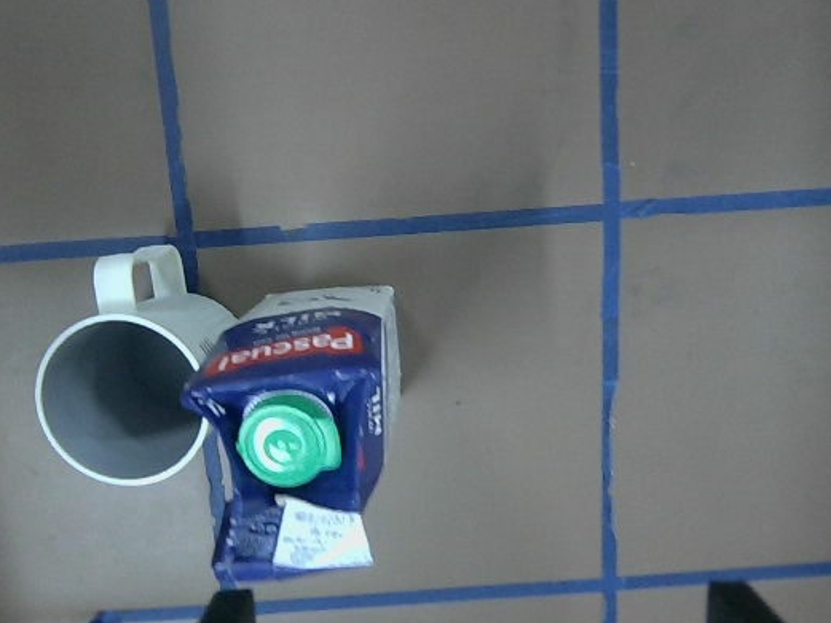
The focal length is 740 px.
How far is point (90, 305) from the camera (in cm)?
43.4
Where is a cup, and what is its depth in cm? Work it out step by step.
Position in the image: (115, 373)
Edges: (102, 480), (162, 245)
Span in pixels = sqrt((162 - 102)^2 + (480 - 245)^2) = 243 px
True span ≈ 12.5 cm
Distance from the camera = focal length * true span / span in pixels = 740 * 12.5 / 243 = 38.1 cm
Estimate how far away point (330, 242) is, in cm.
42.8
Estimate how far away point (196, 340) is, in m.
0.359
